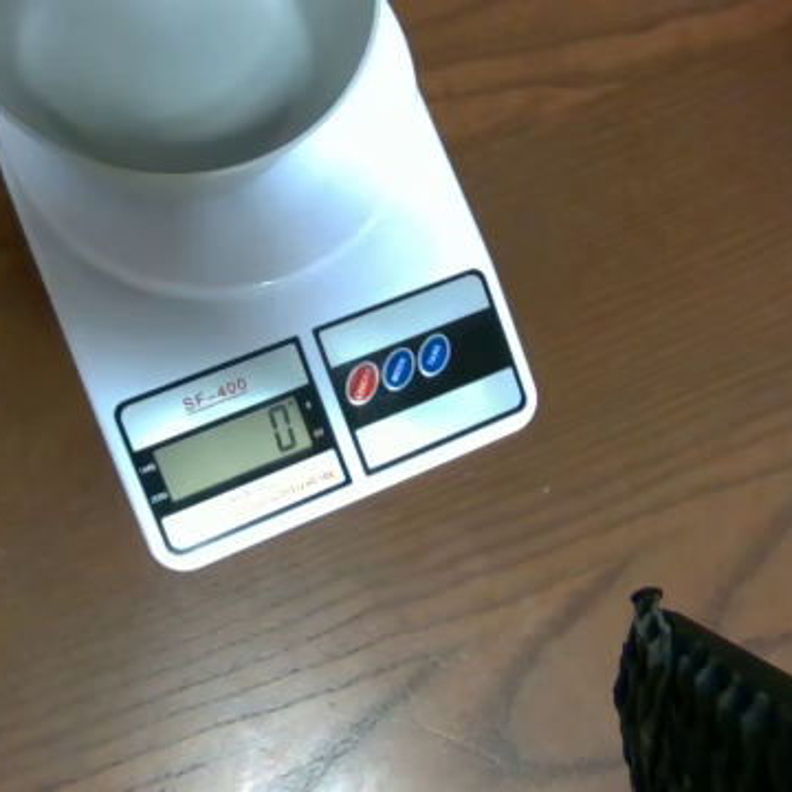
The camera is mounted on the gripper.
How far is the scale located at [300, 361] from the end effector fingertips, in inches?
6.4 in
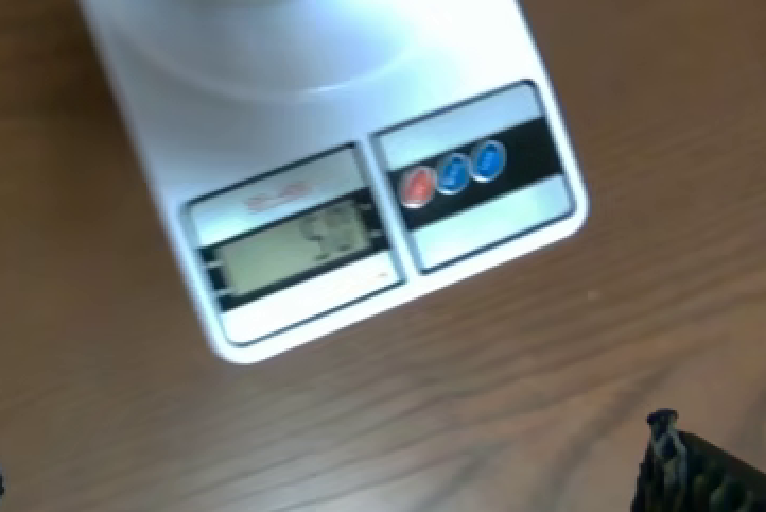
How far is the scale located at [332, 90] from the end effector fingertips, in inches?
6.4 in
